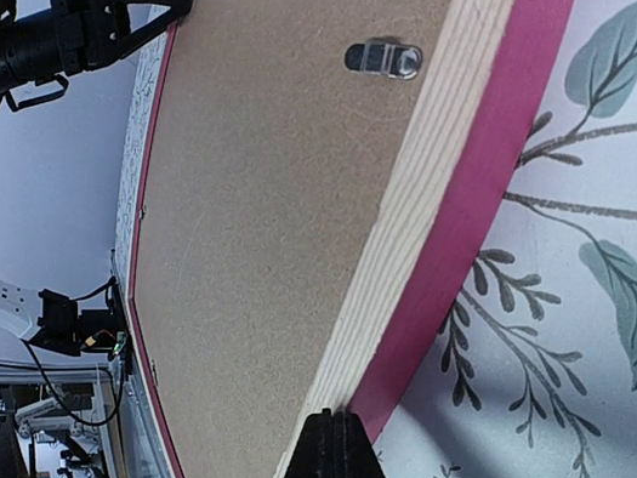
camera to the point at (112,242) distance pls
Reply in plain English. The camera sees the point at (112,242) at a depth of 766mm.
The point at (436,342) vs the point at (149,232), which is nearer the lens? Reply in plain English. Looking at the point at (436,342) and the point at (149,232), what sits nearer the lens is the point at (436,342).
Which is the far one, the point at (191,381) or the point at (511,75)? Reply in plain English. Between the point at (191,381) and the point at (511,75), the one lying at greater depth is the point at (191,381).
